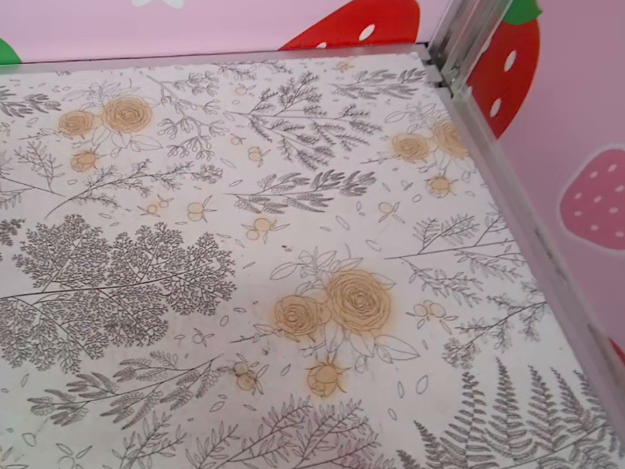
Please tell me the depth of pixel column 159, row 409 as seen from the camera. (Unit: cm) Maybe 23.6 cm.
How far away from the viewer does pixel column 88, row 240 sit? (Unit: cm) About 28.2 cm from the camera.
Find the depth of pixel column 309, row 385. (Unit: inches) Maybe 10.6 in.
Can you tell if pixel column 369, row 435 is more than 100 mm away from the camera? Yes.
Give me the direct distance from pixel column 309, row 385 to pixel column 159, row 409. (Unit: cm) 8.7 cm
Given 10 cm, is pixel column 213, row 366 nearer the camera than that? No.
